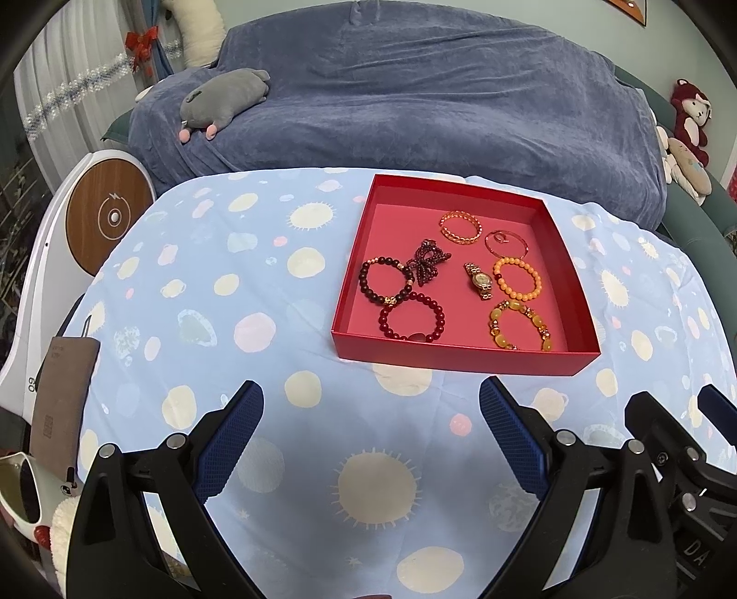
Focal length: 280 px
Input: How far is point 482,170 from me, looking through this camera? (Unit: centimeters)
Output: Maybe 77.1 centimeters.
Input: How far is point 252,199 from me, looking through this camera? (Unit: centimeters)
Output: Maybe 41.8 centimeters.
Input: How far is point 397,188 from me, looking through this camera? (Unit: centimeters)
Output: Maybe 35.9 centimeters.
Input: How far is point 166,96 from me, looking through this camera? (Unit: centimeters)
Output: Maybe 70.3 centimeters.
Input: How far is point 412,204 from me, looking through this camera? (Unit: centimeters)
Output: Maybe 37.6 centimeters.
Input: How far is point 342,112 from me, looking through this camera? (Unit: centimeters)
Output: Maybe 80.4 centimeters.
